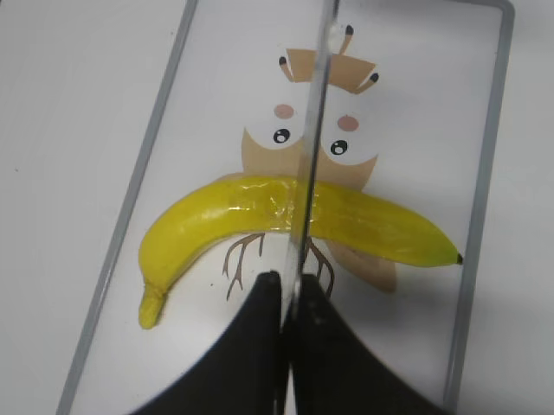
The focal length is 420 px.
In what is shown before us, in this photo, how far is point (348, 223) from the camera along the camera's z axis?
0.236 meters

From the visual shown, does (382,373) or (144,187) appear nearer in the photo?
(382,373)

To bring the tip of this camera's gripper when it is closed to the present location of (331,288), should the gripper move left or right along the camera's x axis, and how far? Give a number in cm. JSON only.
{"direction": "right", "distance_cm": 3.0}

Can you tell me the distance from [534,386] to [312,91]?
0.716 ft

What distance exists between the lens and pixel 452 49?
0.271 meters

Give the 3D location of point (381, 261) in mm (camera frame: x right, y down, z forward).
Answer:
(62, 41, 258)

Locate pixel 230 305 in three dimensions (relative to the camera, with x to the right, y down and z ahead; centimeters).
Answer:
(-3.0, 6.9, 26.3)

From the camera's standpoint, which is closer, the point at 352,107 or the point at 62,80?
the point at 352,107

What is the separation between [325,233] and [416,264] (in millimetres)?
52

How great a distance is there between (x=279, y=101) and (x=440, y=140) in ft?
0.342

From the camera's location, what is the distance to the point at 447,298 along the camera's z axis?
0.824ft

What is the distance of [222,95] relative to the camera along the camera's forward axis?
0.282 metres

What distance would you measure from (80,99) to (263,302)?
253 millimetres

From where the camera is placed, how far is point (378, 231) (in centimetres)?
23.4

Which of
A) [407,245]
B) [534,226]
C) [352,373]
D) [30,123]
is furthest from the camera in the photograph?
[30,123]

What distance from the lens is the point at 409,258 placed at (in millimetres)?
231

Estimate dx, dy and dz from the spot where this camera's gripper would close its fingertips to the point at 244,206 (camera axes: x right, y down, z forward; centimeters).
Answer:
(-2.2, -2.5, 12.1)

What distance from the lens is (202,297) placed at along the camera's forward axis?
0.871ft

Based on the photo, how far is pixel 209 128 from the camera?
280 millimetres

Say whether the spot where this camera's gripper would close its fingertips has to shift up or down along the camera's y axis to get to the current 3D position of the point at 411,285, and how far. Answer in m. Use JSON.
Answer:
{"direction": "down", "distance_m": 0.022}

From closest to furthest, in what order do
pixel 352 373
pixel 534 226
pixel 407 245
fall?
pixel 352 373, pixel 407 245, pixel 534 226

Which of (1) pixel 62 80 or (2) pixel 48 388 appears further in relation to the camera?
(1) pixel 62 80

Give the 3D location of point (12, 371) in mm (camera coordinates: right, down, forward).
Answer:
(-171, 114, 274)

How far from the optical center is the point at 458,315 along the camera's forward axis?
0.250m

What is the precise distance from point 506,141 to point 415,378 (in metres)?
0.152

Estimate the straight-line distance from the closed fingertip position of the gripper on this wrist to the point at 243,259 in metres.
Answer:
0.148

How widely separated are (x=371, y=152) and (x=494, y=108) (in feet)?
0.259
